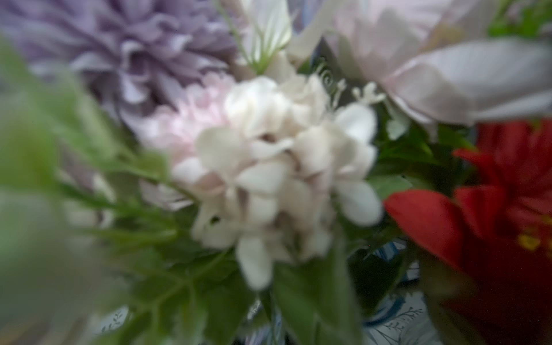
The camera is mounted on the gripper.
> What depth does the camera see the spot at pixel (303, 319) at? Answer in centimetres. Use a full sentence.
The depth of the spot at pixel (303, 319) is 6.6 cm.
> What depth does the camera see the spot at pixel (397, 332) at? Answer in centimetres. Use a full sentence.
The depth of the spot at pixel (397, 332) is 28.9 cm.
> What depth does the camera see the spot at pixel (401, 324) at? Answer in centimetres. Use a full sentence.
The depth of the spot at pixel (401, 324) is 29.8 cm.
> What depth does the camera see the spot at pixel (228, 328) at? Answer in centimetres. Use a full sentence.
The depth of the spot at pixel (228, 328) is 6.8 cm.
